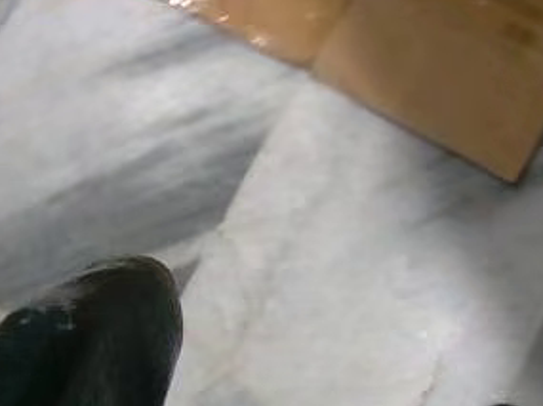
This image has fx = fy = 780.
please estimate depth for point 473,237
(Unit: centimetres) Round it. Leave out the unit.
69
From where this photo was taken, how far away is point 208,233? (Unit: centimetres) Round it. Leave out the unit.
74
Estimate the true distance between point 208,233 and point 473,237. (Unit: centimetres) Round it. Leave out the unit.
24
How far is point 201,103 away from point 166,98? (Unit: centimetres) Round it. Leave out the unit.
3
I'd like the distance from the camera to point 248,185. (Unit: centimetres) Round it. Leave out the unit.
74
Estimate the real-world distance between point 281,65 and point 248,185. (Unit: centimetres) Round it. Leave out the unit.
12
